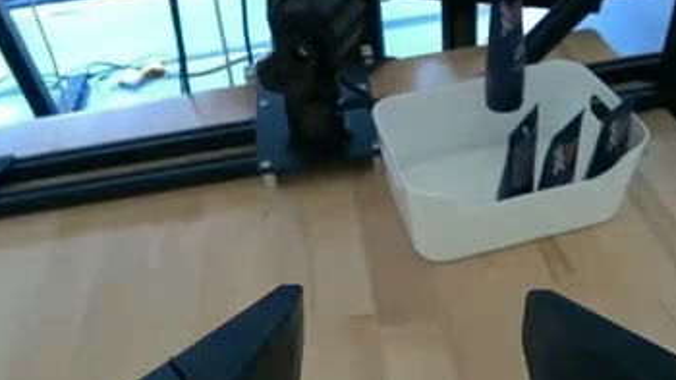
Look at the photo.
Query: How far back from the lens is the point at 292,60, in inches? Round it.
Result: approx. 21 in
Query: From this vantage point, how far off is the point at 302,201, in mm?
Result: approx. 585 mm
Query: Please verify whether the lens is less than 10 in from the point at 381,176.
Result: no
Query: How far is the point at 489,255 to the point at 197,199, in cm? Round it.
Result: approx. 28 cm
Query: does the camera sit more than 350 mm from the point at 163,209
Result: yes
